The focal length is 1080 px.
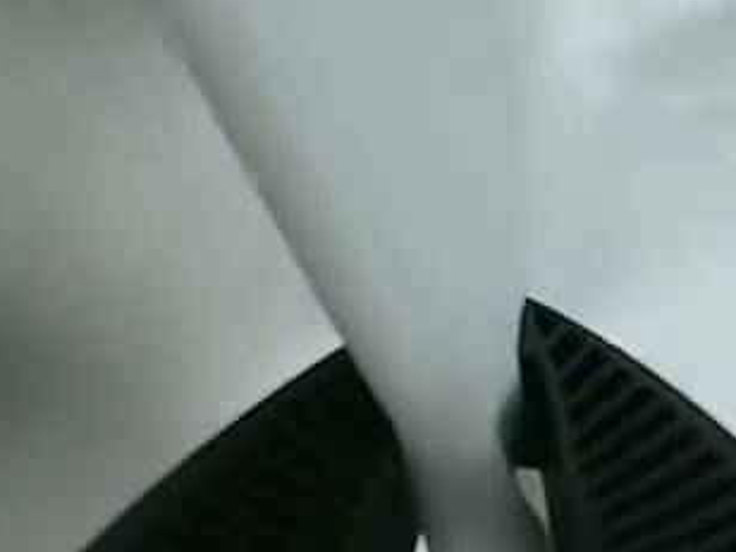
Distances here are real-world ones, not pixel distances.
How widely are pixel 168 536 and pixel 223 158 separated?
3.02 inches

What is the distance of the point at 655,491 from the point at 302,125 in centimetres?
6.6

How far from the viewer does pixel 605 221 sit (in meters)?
0.165

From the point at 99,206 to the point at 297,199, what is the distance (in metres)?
0.041

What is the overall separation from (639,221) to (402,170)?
0.040 metres

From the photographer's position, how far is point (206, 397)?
17.8cm

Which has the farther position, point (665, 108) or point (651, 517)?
point (665, 108)

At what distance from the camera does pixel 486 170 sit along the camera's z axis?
0.510ft

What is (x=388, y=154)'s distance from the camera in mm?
149

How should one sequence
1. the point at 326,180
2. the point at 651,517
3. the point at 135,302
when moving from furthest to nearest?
the point at 135,302, the point at 326,180, the point at 651,517

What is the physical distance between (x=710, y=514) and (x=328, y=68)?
0.252 ft

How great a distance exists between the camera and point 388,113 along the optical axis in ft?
0.488

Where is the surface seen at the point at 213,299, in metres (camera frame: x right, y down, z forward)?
(-0.023, 0.003, 0.172)

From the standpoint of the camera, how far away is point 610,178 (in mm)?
162

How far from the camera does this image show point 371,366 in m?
0.126

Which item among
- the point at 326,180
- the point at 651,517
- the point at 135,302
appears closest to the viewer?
the point at 651,517

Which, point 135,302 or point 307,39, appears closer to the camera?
point 307,39

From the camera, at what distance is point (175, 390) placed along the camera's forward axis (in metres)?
0.178

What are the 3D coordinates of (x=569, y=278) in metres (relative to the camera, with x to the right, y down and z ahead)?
(0.031, 0.001, 0.168)

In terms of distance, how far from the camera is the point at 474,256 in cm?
15.7

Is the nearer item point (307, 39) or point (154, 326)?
point (307, 39)

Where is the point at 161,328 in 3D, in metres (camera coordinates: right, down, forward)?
(-0.031, 0.008, 0.174)

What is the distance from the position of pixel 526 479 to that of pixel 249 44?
6.3cm
